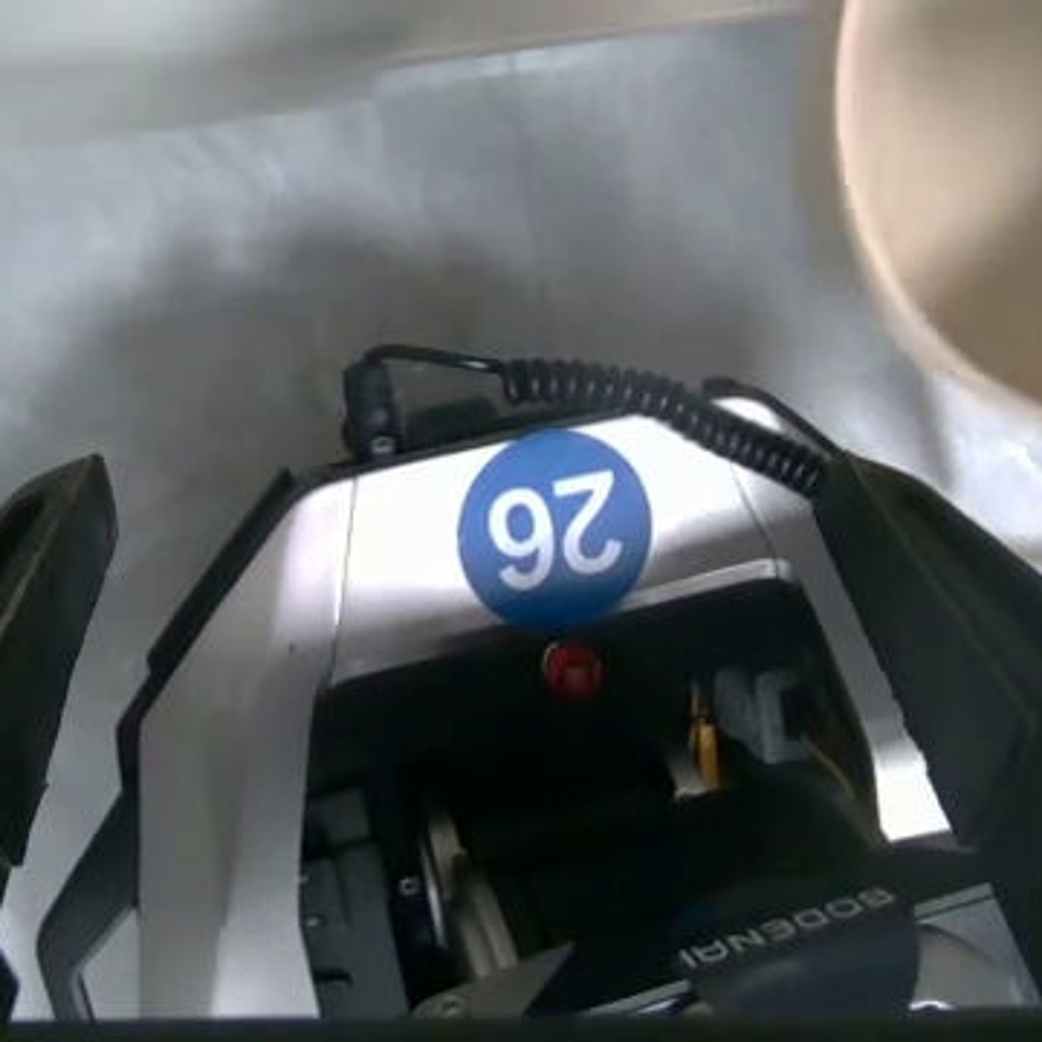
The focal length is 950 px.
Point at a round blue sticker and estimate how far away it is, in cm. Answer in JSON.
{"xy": [557, 505], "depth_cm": 45.5}
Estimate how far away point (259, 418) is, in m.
0.64
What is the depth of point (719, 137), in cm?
63.9
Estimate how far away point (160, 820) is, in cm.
46.3
